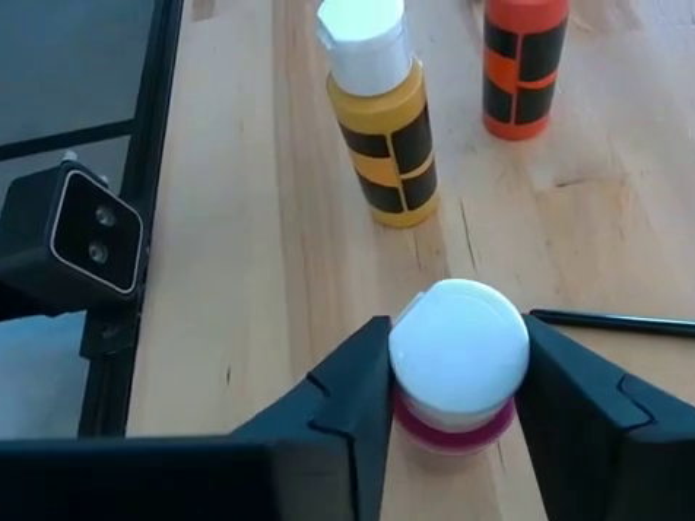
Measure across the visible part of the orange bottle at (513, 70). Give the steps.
Actual size ≈ 3.0 cm
Edges: (485, 70), (557, 70)
Apparent size = 557 - 485 = 72 px
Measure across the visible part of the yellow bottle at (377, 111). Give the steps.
Actual size ≈ 3.1 cm
Edges: (335, 118), (425, 105)
Apparent size = √((425 - 335)² + (118 - 105)²) = 91 px
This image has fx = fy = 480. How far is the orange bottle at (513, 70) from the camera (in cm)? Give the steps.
Depth = focal length × actual size / apparent size = 480 × 3.0 / 72 = 20.0 cm
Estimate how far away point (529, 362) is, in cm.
8.9
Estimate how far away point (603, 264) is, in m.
0.20
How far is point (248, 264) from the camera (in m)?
0.21
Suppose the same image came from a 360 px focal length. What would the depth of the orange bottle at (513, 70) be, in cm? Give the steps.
Depth = focal length × actual size / apparent size = 360 × 3.0 / 72 = 15.0 cm
